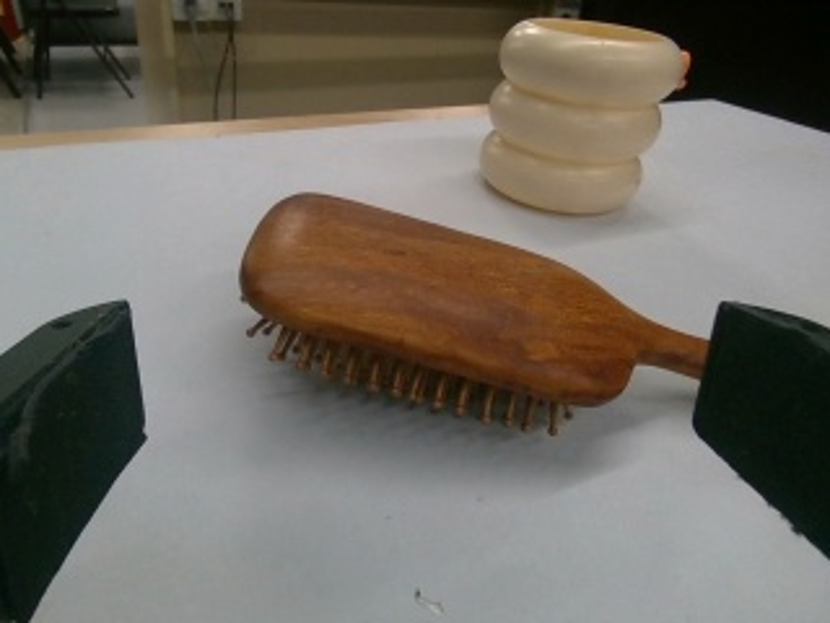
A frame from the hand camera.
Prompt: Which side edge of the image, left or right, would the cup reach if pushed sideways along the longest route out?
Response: Left.

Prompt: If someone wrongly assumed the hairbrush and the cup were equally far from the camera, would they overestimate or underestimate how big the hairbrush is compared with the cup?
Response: Overestimate.

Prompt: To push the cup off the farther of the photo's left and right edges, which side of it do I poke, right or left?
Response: Right.

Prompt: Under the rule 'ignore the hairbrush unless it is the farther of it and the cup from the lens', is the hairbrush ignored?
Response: Yes.

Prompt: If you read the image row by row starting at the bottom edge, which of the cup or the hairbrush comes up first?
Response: The hairbrush.

